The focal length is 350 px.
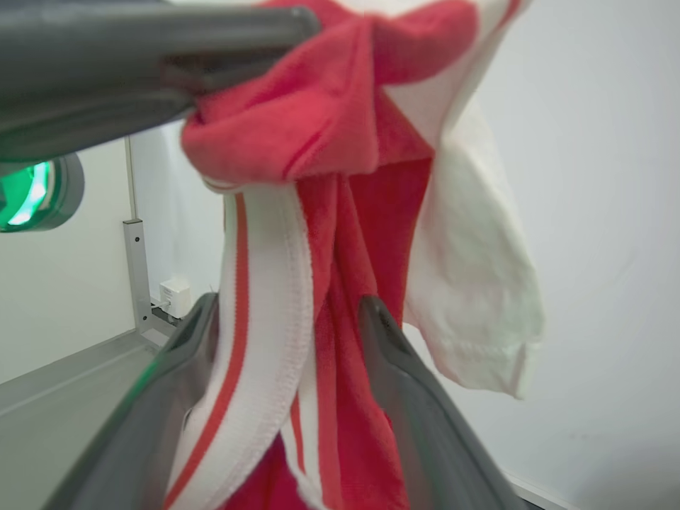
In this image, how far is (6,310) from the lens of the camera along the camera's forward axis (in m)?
0.604

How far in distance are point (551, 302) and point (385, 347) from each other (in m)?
0.541

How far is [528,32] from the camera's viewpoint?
0.481m

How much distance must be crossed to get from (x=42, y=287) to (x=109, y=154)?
0.333 metres

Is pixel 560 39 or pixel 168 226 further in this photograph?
pixel 168 226

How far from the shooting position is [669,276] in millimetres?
463

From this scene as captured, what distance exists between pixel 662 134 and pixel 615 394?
349 mm

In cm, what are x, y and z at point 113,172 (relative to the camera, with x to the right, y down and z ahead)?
(-52.7, -19.5, 75.3)

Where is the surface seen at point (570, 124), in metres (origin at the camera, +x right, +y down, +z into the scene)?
(0.292, -0.166, 0.483)

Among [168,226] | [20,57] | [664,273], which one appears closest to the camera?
[20,57]

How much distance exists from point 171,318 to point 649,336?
41.77 inches

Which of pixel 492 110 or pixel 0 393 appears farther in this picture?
pixel 0 393

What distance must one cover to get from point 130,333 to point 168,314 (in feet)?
0.472

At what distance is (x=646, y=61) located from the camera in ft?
1.420

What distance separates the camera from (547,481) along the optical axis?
58.8 cm

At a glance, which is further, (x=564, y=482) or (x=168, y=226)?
(x=168, y=226)

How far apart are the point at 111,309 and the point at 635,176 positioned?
102.9cm

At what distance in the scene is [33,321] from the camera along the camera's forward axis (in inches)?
25.56

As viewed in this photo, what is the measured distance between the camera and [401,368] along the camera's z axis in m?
0.079

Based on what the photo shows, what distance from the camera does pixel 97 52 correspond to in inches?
2.05

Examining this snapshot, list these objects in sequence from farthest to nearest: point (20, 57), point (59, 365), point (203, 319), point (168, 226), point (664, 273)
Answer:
point (168, 226) → point (59, 365) → point (664, 273) → point (203, 319) → point (20, 57)

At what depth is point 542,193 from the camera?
0.514 meters

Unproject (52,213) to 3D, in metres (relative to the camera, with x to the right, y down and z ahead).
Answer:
(-0.120, -0.018, 0.129)
